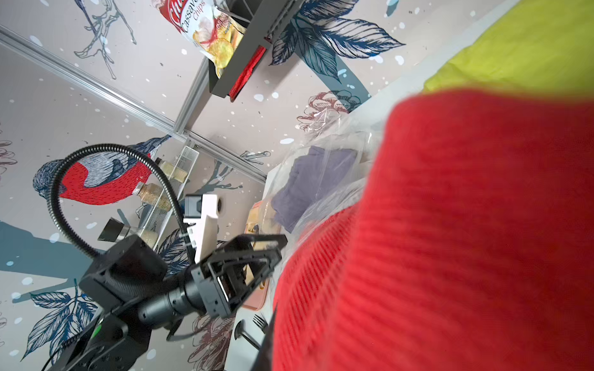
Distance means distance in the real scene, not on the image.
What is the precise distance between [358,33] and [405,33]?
0.387 feet

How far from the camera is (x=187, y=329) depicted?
731 millimetres

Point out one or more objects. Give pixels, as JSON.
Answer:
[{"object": "red trousers", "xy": [456, 243]}]

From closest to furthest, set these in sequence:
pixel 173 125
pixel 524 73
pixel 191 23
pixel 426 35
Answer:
1. pixel 524 73
2. pixel 191 23
3. pixel 426 35
4. pixel 173 125

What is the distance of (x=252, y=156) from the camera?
1014 mm

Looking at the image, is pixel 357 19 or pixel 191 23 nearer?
pixel 191 23

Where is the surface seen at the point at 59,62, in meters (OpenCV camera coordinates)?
(-0.774, -0.374, 0.708)

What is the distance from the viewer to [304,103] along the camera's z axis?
0.752 metres

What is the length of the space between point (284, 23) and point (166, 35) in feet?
1.402

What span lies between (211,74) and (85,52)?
1.577 ft

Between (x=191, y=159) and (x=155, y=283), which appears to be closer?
(x=155, y=283)

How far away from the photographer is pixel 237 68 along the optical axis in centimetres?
48.7

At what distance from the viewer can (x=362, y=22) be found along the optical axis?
542mm

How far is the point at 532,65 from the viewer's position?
0.230 meters

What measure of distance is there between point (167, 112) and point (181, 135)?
93mm

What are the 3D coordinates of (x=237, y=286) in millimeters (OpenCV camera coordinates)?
(-71, 113, 259)

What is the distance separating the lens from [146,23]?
1.976ft

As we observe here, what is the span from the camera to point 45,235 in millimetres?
601
